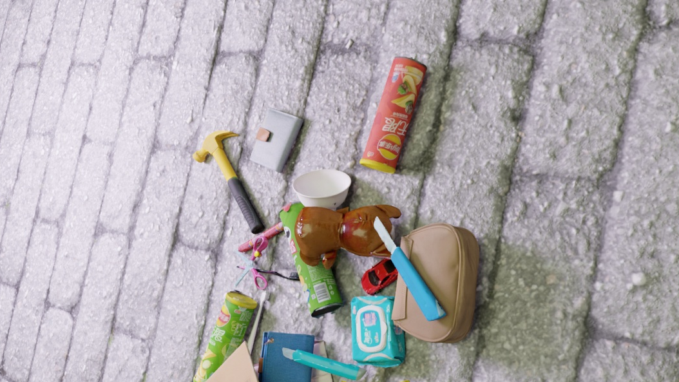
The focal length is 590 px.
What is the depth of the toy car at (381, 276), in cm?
112.5
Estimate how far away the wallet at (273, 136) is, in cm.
132.6
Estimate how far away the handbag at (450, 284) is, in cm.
102.9
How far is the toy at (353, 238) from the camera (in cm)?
111.9
